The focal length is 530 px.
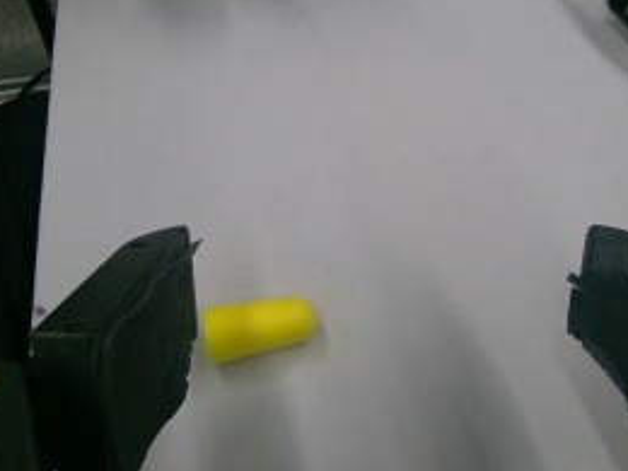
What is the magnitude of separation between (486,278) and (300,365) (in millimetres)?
52

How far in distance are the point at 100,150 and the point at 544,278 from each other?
131 mm

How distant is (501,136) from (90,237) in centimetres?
12.4

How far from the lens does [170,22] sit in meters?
0.196

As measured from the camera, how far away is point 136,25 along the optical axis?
0.195 meters

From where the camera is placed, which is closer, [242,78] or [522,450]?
[522,450]

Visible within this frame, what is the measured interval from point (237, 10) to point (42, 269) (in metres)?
0.122

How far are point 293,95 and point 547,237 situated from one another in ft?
0.298

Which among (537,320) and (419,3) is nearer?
(537,320)

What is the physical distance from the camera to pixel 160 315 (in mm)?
75

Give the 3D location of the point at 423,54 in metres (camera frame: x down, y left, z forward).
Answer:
(-0.066, -0.040, 0.186)

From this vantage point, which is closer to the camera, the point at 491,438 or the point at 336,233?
the point at 491,438

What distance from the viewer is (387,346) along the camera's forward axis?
122 mm

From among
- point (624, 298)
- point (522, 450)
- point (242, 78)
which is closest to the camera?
point (624, 298)

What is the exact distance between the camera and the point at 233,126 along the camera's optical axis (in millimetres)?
165

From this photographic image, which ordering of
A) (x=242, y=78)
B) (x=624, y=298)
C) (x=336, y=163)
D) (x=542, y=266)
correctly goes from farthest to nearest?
(x=242, y=78), (x=336, y=163), (x=542, y=266), (x=624, y=298)

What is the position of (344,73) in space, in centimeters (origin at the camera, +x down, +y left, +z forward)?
(-5.6, -1.1, 18.0)

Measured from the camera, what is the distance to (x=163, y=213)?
14.5cm

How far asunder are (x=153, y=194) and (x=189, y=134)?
0.025m

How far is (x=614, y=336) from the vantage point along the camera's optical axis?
0.082 metres

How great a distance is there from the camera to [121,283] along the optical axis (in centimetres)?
7.2

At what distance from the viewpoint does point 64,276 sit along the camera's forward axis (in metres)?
0.134

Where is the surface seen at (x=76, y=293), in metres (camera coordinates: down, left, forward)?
(0.008, 0.031, 0.070)
